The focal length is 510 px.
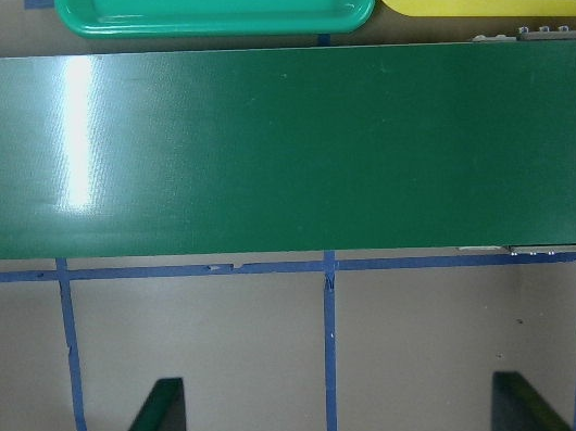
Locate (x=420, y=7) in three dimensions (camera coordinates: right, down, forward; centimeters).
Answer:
(10.2, -16.1, 38.4)

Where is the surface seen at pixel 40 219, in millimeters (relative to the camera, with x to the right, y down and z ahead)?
(-189, 3, 389)

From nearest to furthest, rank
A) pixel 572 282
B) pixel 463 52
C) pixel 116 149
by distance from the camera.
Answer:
pixel 463 52, pixel 116 149, pixel 572 282

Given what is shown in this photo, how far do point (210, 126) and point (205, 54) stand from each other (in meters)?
0.051

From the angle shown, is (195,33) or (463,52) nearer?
(463,52)

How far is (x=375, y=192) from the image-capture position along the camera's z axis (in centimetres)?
37.9

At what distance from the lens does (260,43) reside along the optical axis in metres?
0.419

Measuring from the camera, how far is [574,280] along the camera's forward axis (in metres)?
0.454

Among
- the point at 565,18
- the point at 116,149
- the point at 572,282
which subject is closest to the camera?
the point at 116,149

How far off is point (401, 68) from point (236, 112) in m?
0.123

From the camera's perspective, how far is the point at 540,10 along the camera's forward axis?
1.256 ft

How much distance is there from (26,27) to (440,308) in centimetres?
43.6

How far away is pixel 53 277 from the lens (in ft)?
1.533

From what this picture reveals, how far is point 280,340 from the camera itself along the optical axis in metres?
0.475

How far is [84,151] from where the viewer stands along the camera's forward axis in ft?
1.244

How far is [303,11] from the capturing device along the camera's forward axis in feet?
1.345

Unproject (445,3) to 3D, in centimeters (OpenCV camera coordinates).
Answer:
(12.1, -16.3, 38.3)

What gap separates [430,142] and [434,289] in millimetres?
153

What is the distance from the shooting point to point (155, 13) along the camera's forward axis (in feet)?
1.367

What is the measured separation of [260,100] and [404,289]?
0.716 ft

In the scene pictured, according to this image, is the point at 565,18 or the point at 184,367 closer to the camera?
the point at 565,18

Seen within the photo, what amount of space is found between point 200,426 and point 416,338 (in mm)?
225

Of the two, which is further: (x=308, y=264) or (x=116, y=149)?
(x=308, y=264)
